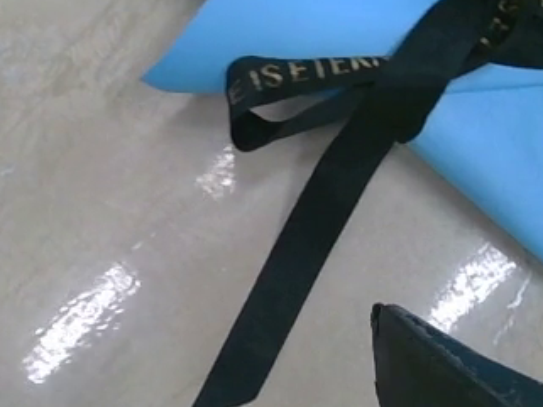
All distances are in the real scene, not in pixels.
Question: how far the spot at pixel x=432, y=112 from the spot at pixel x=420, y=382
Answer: 18.2 cm

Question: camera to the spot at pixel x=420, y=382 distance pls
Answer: 11.7 cm

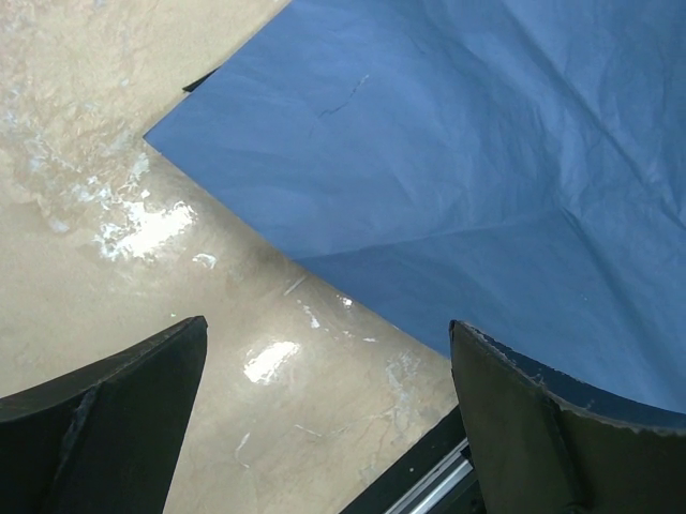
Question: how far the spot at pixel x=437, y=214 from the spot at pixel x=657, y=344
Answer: 19.7 cm

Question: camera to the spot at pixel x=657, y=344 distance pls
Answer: 31.5 cm

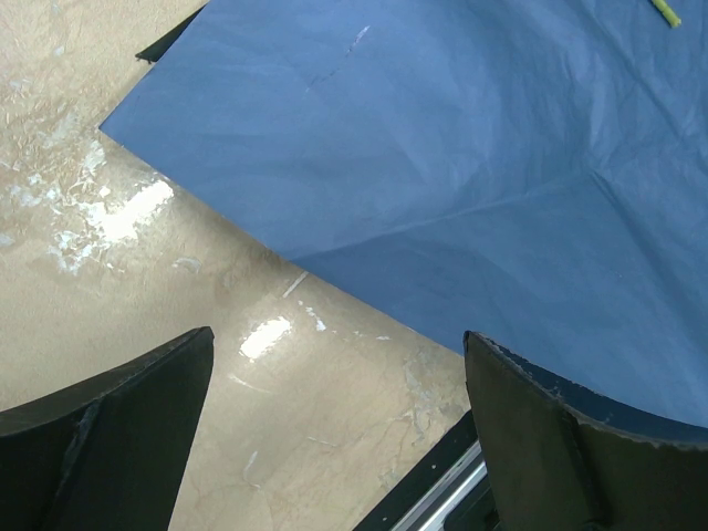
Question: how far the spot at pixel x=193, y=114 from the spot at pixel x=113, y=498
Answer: 18.0 cm

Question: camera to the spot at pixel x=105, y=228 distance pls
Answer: 23.1 cm

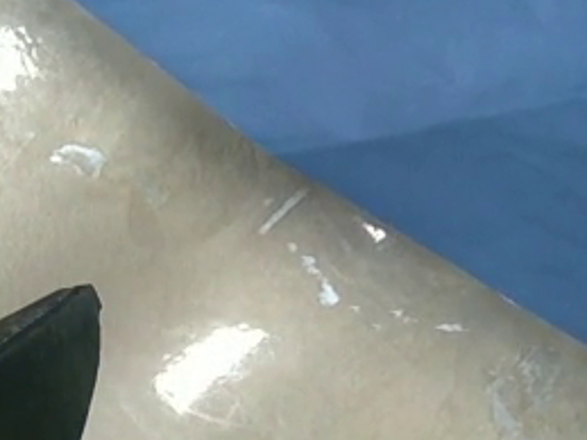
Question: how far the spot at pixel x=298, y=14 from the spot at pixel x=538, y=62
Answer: 7.8 cm

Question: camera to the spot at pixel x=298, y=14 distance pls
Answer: 24.9 cm

